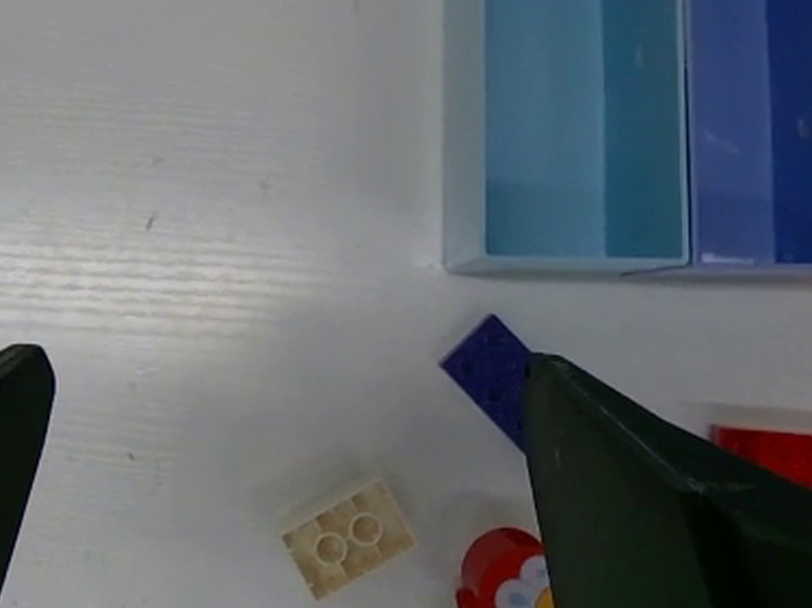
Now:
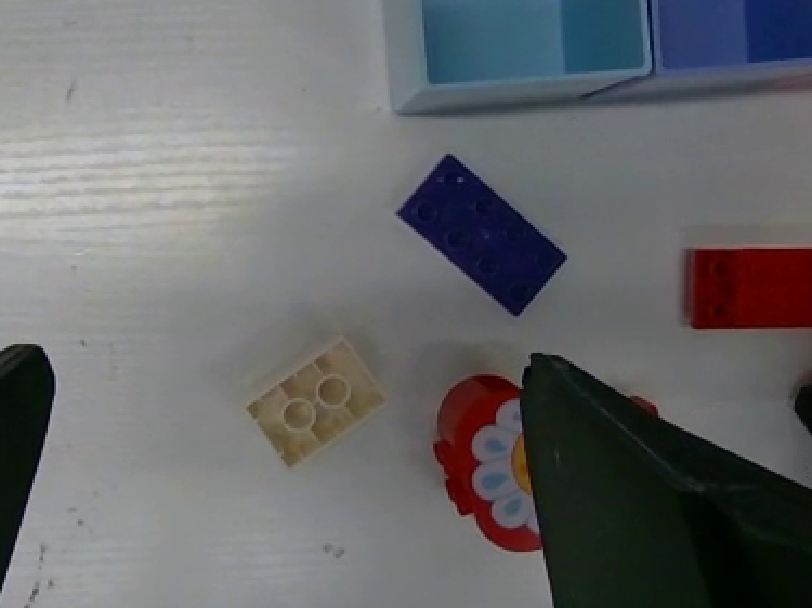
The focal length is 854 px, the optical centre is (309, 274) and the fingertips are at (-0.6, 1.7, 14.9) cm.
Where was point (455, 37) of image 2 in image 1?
[510, 208]
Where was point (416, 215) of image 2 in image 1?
[459, 368]
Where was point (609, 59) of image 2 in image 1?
[647, 246]
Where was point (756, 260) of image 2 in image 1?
[777, 444]
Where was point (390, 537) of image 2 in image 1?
out of view
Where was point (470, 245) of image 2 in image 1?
[507, 402]
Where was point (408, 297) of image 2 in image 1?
[444, 446]
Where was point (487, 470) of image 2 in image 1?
out of view
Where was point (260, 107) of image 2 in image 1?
[322, 253]
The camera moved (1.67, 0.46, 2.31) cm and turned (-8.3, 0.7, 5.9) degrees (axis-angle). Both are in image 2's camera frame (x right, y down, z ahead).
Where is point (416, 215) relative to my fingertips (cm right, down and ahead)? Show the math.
In image 1: (459, 368)
Lens distortion: small
Corrected for the turn = (459, 368) rotated by (8.3, -0.7, -5.9) degrees = (450, 229)
Disparity in x = 450 - 416 = 34 px
Pixels from centre = 450 - 309 = 141 px
Depth = (focal length × move right - pixels from centre × move ahead) / disparity = (854 × 1.67 - 141 × 2.31) / 34 = (1426.18 - 325.71) / 34 = 1100.47 / 34 = 32.4 cm
Right of the camera = (x - centre x) × depth / focal length = (416 - 309) × 32.4 / 854 = 4.1 cm
Down from the camera = (y - centre y) × depth / focal length = (215 - 274) × 32.4 / 854 = -2.2 cm
Offset = (right, down, depth) - fingertips = (4.1, -2.2, 32.4) - (-0.6, 1.7, 14.9) = (4.7, -3.9, 17.5) cm
Between the fingers? no
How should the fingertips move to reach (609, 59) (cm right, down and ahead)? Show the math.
In image 1: (647, 246)
Lens distortion: small, but the shift is too small to rely on once the turn is undone
Depth by eye ≈ 29.4 cm
Right of the camera = (x - centre x) × depth / focal length = (609 - 309) × 29.4 / 854 = 10.3 cm
Down from the camera = (y - centre y) × depth / focal length = (59 - 274) × 29.4 / 854 = -7.4 cm
Offset = (right, down, depth) - fingertips = (10.3, -7.4, 29.4) - (-0.6, 1.7, 14.9) = (10.9, -9.1, 14.5) cm
Between the fingers? no
